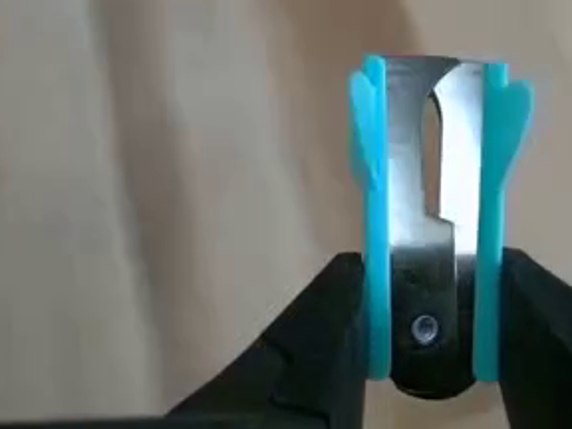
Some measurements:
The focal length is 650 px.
- Point (110, 58) is how far from the camera? Measure in cm. Answer in a sentence.
- The image puts point (110, 58) at a depth of 19.0 centimetres.
- How much distance separates the camera from point (197, 191)? Measure in cm. Answer in a sentence.
- From the lens, point (197, 191) is about 17.7 centimetres away.
- Find a teal stapler remover. Give the pixel, then the depth in cm. Don't guess: give "can't see it" if it isn't shown.
- (431, 177), 9.9 centimetres
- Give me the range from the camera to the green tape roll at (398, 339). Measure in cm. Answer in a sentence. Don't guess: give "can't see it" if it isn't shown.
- can't see it
